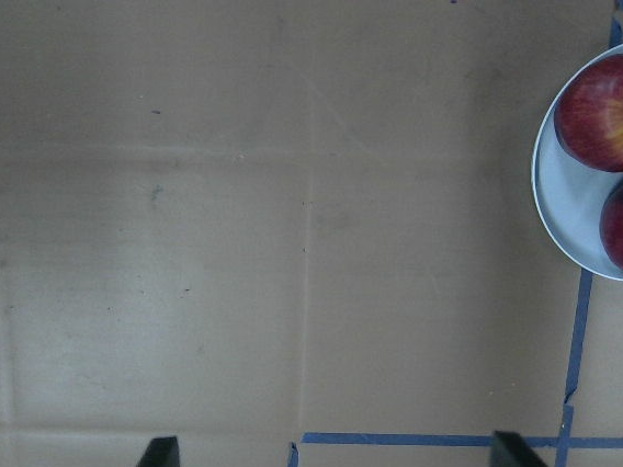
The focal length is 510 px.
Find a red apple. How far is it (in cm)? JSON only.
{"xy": [600, 106], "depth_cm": 33.4}
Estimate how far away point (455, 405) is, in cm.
44.2
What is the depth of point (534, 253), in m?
0.418
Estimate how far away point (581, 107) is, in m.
0.343
